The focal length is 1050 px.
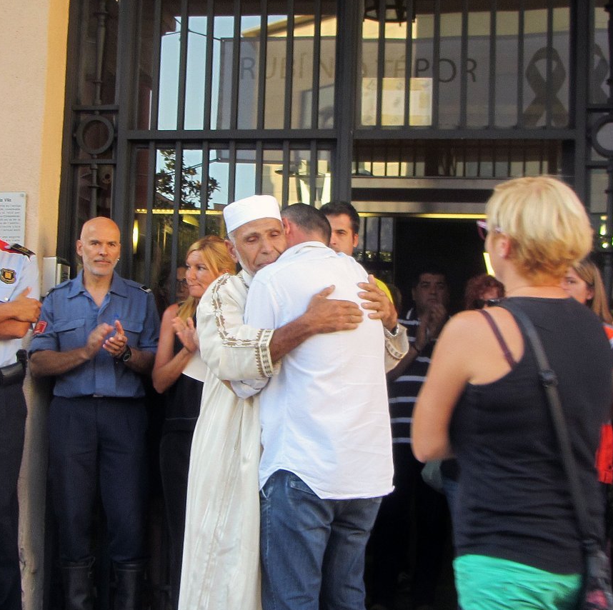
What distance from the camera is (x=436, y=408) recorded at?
2.43 meters

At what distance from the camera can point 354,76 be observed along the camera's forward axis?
18.3 feet

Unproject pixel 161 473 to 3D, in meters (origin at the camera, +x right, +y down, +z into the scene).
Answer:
(-0.72, 0.83, 5.19)

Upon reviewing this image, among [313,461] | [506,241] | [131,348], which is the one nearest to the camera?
[506,241]

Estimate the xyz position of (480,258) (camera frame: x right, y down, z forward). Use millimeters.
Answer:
(1457, -392, 8841)

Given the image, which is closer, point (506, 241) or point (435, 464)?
point (506, 241)

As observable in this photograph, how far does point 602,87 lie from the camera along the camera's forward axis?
5398 mm

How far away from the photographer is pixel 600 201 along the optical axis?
17.6ft

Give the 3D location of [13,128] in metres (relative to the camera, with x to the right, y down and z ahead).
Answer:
(-1.53, -0.92, 5.47)

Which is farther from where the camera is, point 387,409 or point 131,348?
point 131,348

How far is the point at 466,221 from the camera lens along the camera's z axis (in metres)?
9.04

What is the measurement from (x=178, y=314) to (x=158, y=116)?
1.32 m

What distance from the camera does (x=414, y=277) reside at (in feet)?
30.0

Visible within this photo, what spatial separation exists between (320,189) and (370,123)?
45 cm

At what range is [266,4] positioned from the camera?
5.77 meters

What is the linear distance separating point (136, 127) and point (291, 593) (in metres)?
3.27

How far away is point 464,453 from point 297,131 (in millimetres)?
3444

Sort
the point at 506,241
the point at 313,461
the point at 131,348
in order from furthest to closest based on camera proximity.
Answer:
1. the point at 131,348
2. the point at 313,461
3. the point at 506,241

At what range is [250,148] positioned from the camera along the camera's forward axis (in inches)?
225

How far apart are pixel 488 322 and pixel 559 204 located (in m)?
0.32

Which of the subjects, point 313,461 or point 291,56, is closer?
point 313,461

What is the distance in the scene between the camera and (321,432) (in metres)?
3.36

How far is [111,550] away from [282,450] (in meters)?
2.14
